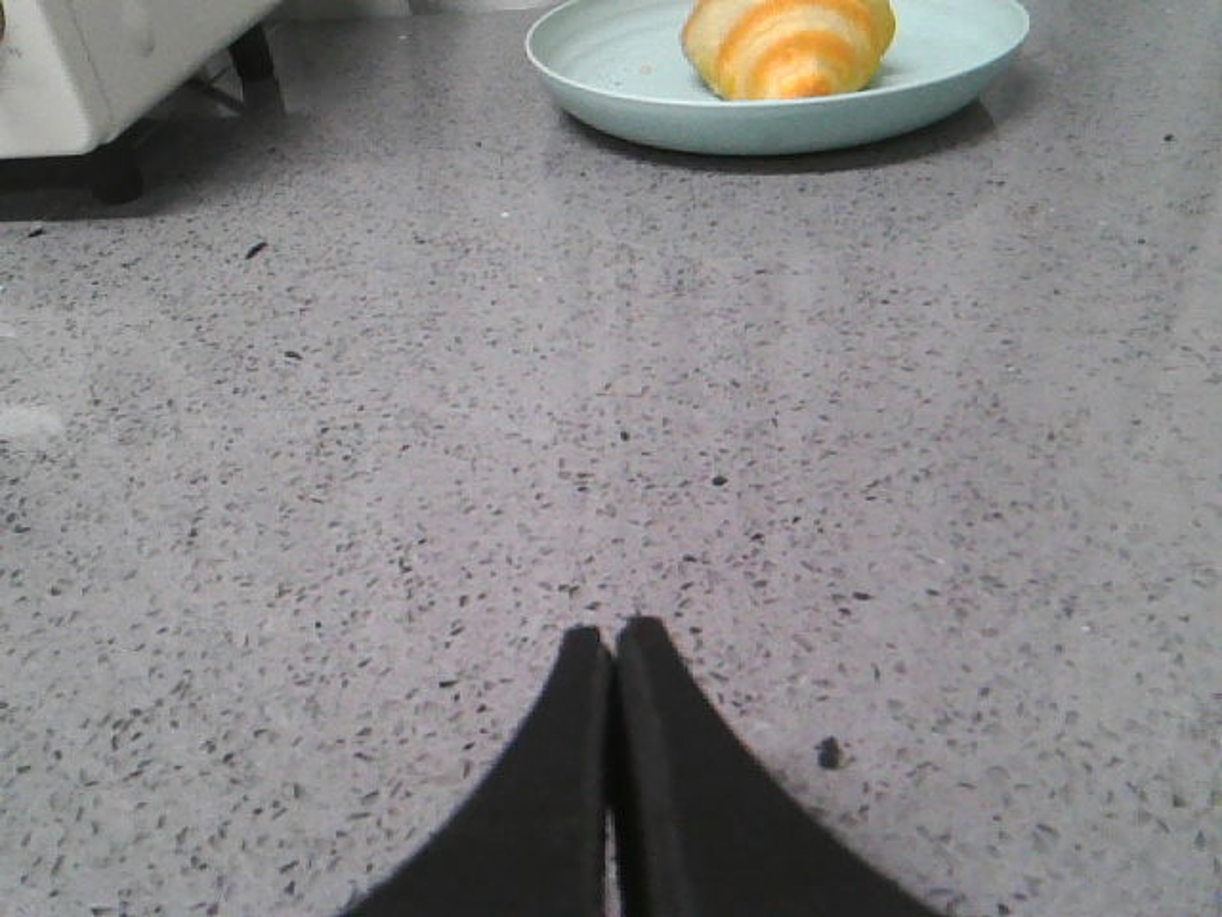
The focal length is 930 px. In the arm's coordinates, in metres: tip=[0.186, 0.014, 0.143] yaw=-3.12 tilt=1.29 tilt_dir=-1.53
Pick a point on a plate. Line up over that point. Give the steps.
Plate: at (631, 77)
Going straight down, the gripper lands at: (650, 868)
Gap right in the picture ≈ 0.012 m, after correcting for the viewing angle (in raw pixels, the point is left of the landing spot)
Gap up in the picture ≈ 0.364 m
Picture right, in the arm's axes = (cos(yaw), sin(yaw)) = (cos(-3.12), sin(-3.12)) = (-1.000, -0.022)
Picture up, in the arm's axes = (-sin(yaw), cos(yaw)) = (0.022, -1.000)
Move = gap right · picture right + gap up · picture up = 0.012 · (-1.000, -0.022) + 0.364 · (0.022, -1.000) = (-0.004, -0.364) m
Target = tip + move = (0.186, 0.014) + (-0.004, -0.364) = (0.182, -0.350) m
Length of the move = √((-0.004)² + (-0.364)²) = 0.364 m
Lined up before the move (within 0.02 m)? 0.364 ≥ 0.02, so no
